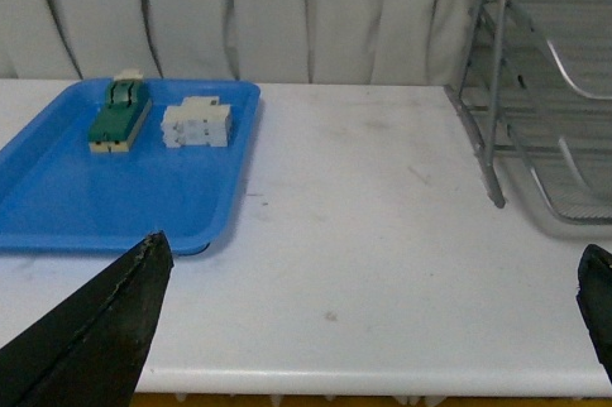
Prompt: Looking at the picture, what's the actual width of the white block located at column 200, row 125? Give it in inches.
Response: 3.1 in

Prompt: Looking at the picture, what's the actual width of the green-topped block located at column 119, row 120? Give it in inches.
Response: 2.0 in

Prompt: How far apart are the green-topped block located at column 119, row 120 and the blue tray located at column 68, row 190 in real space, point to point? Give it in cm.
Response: 10.3 cm

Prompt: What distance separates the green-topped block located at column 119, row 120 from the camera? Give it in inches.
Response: 23.7 in

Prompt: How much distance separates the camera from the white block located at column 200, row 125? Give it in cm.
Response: 59.0 cm

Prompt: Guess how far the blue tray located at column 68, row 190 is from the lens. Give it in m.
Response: 0.541 m

